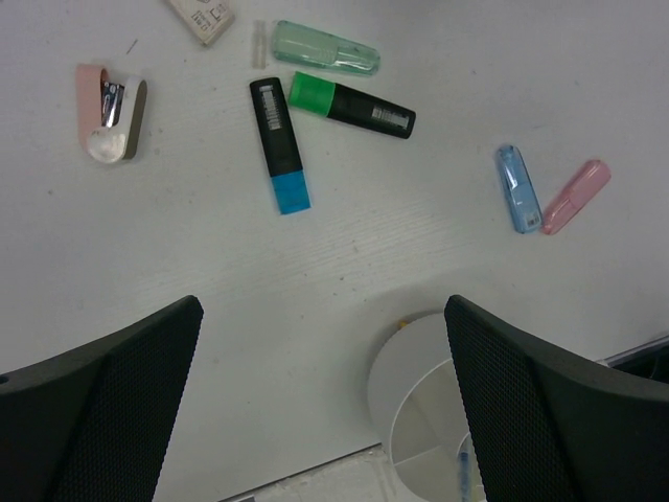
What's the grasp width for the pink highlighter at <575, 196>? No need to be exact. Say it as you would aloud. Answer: twenty-six millimetres
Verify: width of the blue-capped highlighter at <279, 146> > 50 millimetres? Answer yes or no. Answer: no
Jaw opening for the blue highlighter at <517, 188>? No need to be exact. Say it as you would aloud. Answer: twenty-six millimetres
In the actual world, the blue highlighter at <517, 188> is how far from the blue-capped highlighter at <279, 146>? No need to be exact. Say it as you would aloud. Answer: two hundred twenty millimetres
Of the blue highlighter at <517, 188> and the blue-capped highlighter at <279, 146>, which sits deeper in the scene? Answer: the blue highlighter
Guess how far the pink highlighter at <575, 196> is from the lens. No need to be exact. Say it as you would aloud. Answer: three hundred eighty-nine millimetres
